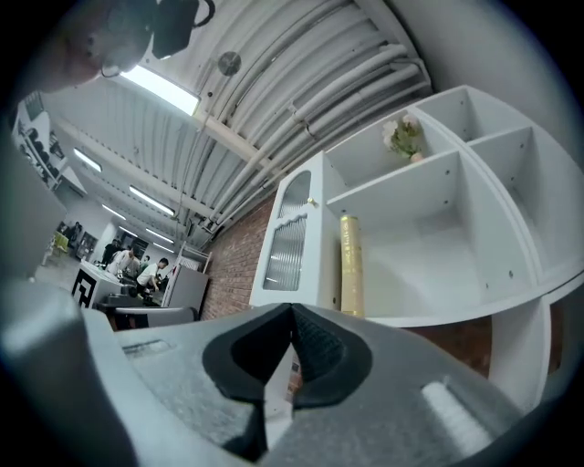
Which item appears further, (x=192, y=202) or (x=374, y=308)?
(x=192, y=202)

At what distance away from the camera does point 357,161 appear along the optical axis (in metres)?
0.610

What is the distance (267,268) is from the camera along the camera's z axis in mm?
501

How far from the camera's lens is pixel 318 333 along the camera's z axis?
0.217 feet

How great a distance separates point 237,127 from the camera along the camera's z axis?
4.724 ft

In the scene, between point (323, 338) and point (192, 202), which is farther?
point (192, 202)

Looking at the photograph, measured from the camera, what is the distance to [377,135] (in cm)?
47.9

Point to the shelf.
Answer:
(439, 312)

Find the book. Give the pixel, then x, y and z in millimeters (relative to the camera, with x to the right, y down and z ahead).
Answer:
[351,265], at (125, 71, 275)

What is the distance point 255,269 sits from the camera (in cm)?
126.3

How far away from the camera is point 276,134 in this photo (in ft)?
3.767

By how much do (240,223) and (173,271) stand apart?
1.539 meters

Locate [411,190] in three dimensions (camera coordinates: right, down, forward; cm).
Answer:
(35.2, -12.5, 32.4)

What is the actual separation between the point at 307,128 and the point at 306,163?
0.700 meters

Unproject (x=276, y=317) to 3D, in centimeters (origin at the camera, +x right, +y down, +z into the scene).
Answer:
(-1.0, 5.4, 7.9)

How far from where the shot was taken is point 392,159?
0.535 m

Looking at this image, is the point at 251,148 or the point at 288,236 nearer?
the point at 288,236

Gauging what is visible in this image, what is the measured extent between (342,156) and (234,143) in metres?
1.461

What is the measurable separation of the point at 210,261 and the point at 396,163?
11.374ft
